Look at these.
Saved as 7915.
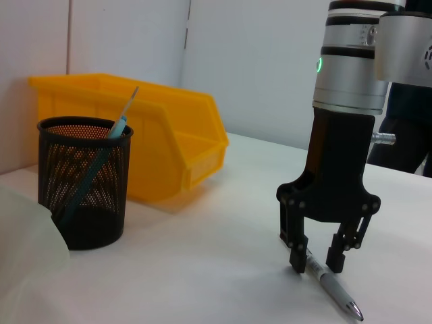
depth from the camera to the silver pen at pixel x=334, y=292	348 mm
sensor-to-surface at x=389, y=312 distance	346 mm
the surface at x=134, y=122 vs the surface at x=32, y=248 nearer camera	the surface at x=32, y=248
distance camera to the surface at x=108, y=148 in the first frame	350 mm
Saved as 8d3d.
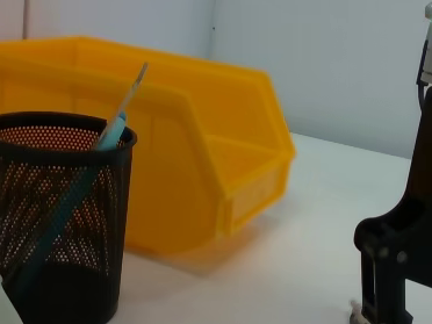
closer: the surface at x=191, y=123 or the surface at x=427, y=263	the surface at x=427, y=263
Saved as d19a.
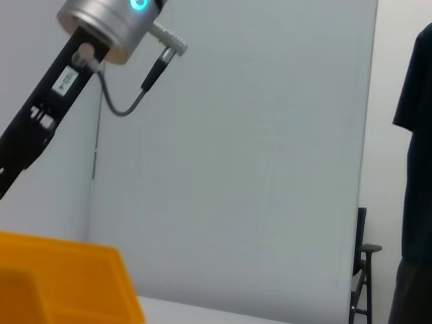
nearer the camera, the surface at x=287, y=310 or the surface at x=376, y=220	the surface at x=287, y=310
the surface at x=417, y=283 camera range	1628 mm
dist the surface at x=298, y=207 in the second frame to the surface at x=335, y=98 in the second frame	320 mm
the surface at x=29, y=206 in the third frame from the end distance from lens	325 mm
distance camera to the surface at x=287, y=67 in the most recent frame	877 mm
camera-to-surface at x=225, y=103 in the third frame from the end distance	932 mm
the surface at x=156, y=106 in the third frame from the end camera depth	436 mm
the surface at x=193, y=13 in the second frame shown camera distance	896 mm
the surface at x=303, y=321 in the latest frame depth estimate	873 mm
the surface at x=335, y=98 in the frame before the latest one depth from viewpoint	912 mm
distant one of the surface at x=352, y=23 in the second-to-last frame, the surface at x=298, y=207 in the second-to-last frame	the surface at x=352, y=23 in the second-to-last frame
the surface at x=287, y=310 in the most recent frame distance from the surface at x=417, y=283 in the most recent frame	861 mm
